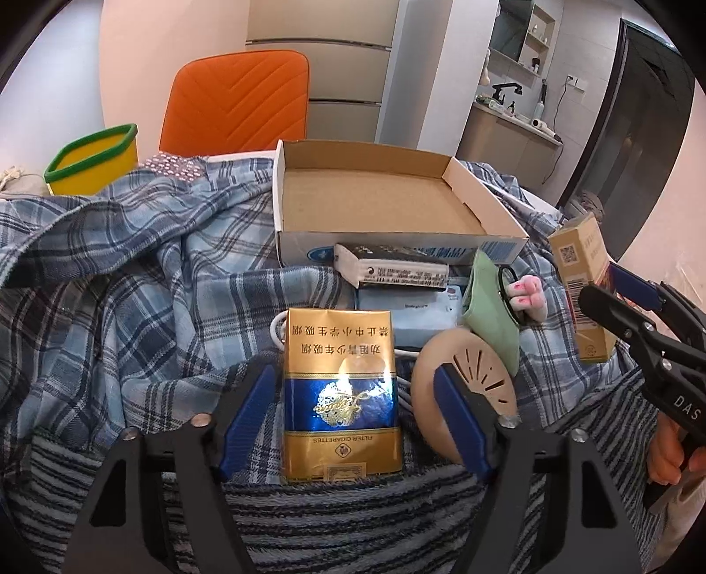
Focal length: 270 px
### depth from camera for the blue-gold cigarette pack located at <341, 393>
11.7 cm

### depth from camera for the surface at <521, 131>
108.0 cm

### depth from camera for the surface at <263, 343>
16.3 cm

### depth from camera for the surface at <320, 228>
24.4 cm

### depth from camera for the surface at <321, 133>
91.0 cm

### depth from camera for the surface at <524, 92>
122.0 cm

### distance from the blue-gold cigarette pack located at <341, 393> to the surface at <521, 131>?
165.0 cm

